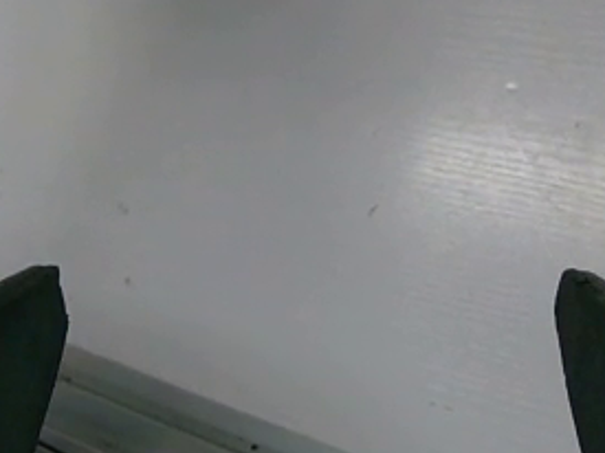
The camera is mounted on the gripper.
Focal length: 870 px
Prompt: How far away from the viewer does the surface at (575, 304) sit, in metres? No need to be exact.
Response: Roughly 0.14 m.

Prompt: What's the range from the camera to the surface at (471, 381), in metres? No need to be exact.
Response: Roughly 0.36 m.

Prompt: Distance of the surface at (67, 115) from the lens, in metres? No need to be exact.
Response: Roughly 0.52 m.

Prompt: What is the distance between the camera and the surface at (579, 179), in metres? No need to be exact.
Response: Roughly 0.33 m.

